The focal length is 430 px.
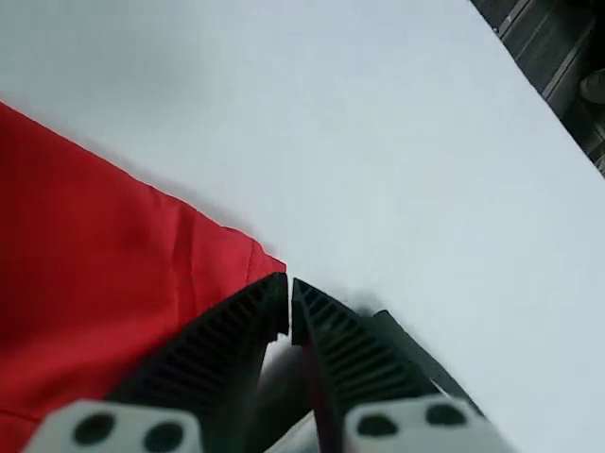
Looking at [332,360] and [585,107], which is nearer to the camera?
[332,360]

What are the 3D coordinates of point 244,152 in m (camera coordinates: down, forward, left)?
(-0.039, 0.220, 0.035)

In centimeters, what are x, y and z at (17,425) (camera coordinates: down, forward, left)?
(8.3, 17.6, 12.2)

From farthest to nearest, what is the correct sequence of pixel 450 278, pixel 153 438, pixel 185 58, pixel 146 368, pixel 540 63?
pixel 540 63 > pixel 450 278 > pixel 185 58 > pixel 146 368 > pixel 153 438

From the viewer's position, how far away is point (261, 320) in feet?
0.36

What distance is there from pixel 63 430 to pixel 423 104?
0.24m

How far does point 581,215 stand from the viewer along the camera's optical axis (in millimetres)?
303

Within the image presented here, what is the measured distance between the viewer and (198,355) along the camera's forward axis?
0.10m

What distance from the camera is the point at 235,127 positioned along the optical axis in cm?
21.8

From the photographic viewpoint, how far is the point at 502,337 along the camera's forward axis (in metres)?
0.28

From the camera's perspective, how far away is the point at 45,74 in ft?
0.62

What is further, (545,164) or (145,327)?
(545,164)

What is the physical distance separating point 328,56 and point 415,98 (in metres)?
0.06

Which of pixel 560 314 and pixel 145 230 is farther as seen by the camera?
pixel 560 314

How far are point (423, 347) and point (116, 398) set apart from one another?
213mm

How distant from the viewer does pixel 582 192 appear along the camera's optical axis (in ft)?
0.99

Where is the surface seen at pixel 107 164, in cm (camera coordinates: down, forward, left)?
(-2.7, 18.8, 9.0)

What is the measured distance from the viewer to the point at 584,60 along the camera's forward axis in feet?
3.81

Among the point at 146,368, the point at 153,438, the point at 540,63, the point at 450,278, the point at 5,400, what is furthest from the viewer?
the point at 540,63

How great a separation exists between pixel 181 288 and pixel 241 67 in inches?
4.50

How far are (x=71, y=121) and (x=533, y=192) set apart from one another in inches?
10.82

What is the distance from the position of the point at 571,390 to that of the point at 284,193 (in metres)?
0.25

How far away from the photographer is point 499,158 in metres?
0.28
